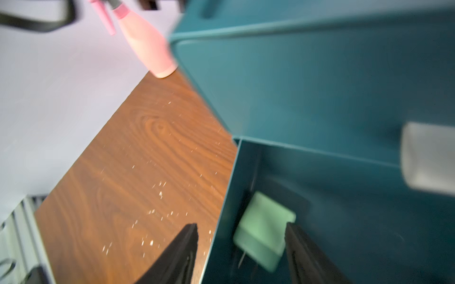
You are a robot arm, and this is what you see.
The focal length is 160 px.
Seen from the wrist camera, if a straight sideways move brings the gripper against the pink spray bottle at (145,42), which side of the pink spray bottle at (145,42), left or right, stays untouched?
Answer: left
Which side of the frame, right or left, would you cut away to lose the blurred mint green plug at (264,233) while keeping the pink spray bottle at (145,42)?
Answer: right
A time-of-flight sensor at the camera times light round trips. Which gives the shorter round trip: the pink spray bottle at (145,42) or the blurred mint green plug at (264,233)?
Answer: the blurred mint green plug
